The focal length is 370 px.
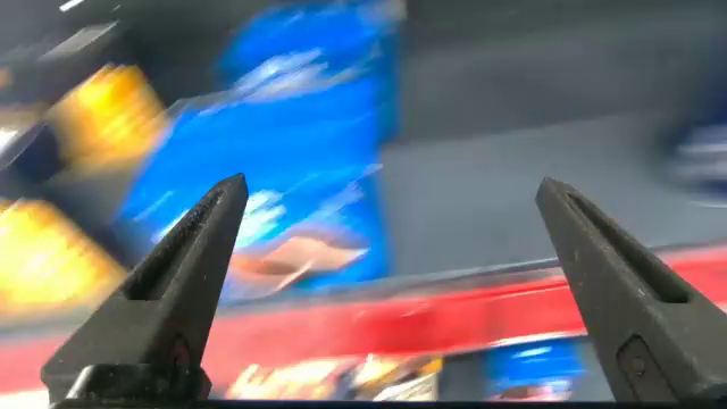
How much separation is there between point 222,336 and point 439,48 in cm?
32.4

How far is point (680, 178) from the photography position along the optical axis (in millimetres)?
232

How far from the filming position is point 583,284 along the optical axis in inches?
3.78

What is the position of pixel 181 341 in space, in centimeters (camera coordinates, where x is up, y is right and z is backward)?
(-2.7, -3.7, -7.7)

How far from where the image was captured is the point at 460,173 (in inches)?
10.42

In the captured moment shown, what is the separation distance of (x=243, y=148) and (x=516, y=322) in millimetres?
173

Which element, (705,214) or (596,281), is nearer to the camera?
(596,281)

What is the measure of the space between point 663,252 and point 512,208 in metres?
0.082

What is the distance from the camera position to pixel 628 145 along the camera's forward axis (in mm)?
256

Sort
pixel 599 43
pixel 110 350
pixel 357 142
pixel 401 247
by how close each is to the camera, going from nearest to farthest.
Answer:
pixel 110 350 → pixel 357 142 → pixel 401 247 → pixel 599 43

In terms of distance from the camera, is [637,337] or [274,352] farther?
[274,352]

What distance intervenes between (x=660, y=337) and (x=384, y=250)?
13.3 cm

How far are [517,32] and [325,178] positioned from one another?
31.6 centimetres

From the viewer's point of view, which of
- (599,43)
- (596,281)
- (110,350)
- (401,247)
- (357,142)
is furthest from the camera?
(599,43)

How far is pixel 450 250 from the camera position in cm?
22.4

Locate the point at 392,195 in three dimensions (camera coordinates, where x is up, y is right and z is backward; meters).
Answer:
(0.009, 0.021, -0.261)

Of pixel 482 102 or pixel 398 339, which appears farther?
pixel 482 102

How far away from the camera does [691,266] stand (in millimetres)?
200

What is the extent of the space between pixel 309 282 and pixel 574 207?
14.3cm

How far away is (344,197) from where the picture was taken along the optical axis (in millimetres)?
164

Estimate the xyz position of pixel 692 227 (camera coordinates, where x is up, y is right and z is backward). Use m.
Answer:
(-0.010, 0.188, -0.211)

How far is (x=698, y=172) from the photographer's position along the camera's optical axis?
233mm

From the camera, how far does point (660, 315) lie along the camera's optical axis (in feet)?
0.235
